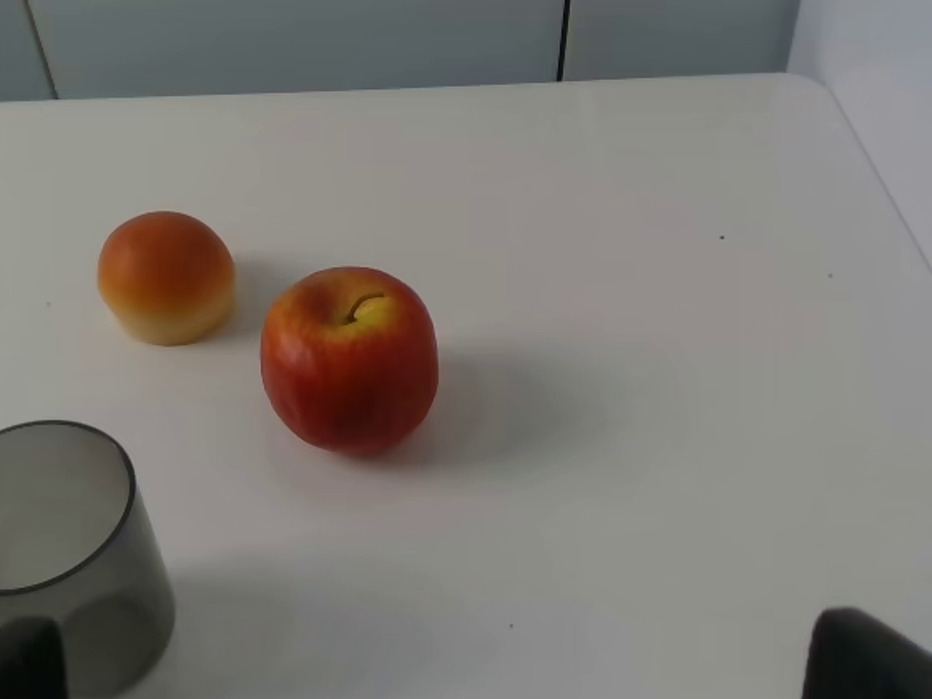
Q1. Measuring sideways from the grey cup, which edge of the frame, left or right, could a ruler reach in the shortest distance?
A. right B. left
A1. B

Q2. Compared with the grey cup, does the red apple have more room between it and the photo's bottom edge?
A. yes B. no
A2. A

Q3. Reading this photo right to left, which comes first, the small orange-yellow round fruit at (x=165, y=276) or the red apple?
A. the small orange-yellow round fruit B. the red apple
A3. B

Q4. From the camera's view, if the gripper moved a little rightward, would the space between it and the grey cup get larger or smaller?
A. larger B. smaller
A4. A

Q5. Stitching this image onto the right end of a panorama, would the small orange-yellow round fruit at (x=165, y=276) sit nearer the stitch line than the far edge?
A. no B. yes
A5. B

